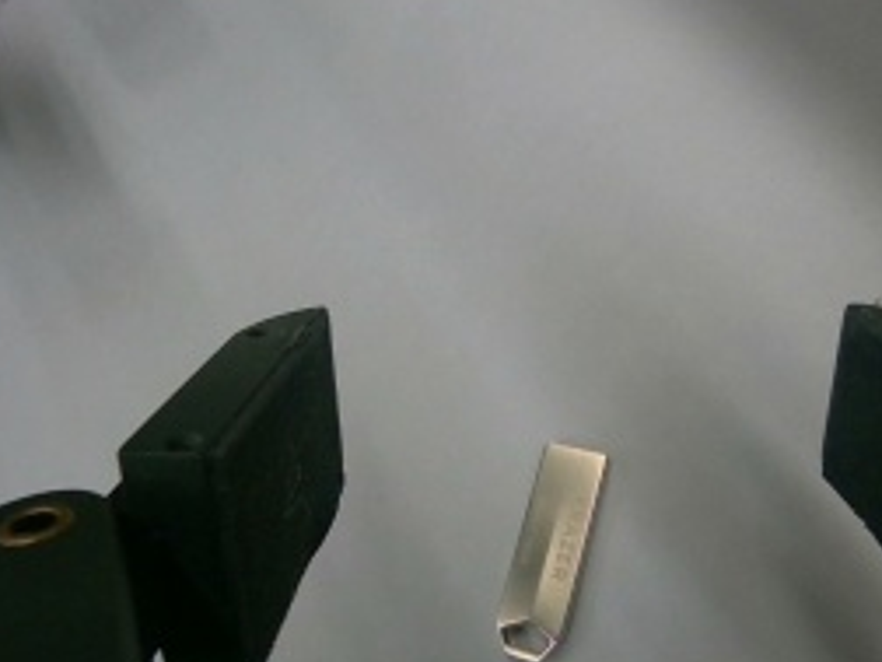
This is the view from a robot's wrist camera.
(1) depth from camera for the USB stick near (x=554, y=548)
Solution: It's 138 mm away.
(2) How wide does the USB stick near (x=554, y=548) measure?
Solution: Around 12 mm, I'd say.
